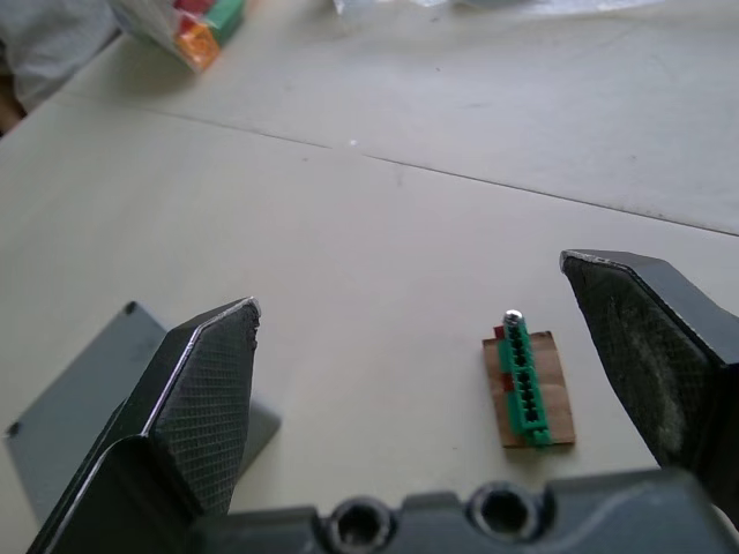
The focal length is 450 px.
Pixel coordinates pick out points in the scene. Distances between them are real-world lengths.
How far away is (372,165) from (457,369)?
0.491 ft

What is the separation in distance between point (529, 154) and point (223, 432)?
0.732 feet

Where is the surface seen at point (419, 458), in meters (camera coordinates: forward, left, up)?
(0.175, -0.019, -0.071)

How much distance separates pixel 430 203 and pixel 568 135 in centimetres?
8.3

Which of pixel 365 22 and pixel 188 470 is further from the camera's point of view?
pixel 365 22

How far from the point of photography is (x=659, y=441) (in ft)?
0.228

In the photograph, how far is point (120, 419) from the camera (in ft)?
0.200

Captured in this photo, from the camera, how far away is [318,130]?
325mm

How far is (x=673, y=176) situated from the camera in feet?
0.693

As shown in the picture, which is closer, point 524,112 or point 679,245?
point 679,245

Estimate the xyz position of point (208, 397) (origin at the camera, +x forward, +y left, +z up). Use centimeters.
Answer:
(7.2, 2.6, -2.0)

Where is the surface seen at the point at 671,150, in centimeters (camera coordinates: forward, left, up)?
(22.0, -14.9, 6.1)

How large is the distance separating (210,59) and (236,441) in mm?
461

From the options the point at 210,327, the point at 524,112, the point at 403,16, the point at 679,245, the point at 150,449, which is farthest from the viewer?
the point at 403,16

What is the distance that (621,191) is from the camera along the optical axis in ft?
0.704

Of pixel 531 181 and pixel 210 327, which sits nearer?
pixel 210 327

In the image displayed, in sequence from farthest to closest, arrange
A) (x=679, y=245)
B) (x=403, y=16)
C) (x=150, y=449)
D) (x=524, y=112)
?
(x=403, y=16)
(x=524, y=112)
(x=679, y=245)
(x=150, y=449)

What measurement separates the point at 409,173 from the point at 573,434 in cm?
16.9

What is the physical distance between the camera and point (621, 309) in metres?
0.078

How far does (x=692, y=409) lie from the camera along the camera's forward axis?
0.202 ft

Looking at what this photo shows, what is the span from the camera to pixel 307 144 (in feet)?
1.055

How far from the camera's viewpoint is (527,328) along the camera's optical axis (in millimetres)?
188
